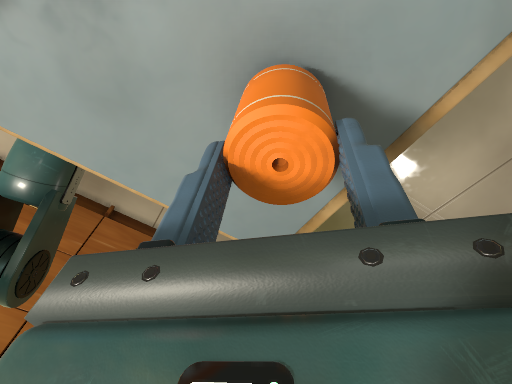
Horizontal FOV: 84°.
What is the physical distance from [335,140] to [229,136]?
49mm

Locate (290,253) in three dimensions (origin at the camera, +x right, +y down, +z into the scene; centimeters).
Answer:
(0.8, 1.4, 6.3)

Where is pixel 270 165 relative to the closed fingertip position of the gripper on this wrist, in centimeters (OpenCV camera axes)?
(-0.6, 1.1, -1.3)

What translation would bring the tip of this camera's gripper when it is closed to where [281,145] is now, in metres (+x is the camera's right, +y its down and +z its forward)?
(-0.002, 0.003, -0.021)

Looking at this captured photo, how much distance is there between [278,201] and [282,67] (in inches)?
3.14

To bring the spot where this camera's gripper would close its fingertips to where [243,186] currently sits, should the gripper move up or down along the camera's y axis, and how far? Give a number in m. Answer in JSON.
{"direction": "down", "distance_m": 0.021}

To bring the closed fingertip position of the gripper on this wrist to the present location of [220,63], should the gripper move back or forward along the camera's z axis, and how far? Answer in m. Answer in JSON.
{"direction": "forward", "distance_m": 0.040}

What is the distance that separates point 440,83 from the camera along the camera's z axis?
0.608 ft

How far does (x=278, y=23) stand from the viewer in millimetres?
173

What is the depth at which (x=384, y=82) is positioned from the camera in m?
0.188

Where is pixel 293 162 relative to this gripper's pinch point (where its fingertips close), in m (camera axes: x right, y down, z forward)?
(0.005, 0.010, -0.015)

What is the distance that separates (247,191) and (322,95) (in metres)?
0.068

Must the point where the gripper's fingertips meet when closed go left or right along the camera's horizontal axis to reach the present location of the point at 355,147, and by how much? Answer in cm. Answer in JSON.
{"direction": "right", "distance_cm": 2.6}

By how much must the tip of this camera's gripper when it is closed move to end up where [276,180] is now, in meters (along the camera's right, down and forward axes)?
(-0.003, 0.018, -0.008)

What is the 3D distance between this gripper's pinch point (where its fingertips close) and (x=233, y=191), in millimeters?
116

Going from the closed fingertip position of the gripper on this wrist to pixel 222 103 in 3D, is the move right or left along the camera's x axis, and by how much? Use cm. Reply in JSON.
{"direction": "left", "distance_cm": 3.8}

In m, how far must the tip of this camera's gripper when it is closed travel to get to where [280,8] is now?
0.087

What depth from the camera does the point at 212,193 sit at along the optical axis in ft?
0.403

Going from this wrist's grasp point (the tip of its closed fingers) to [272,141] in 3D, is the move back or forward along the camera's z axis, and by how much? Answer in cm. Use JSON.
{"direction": "back", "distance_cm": 2.1}

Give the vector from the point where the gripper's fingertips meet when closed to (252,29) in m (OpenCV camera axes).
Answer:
(-0.016, -0.077, 0.026)
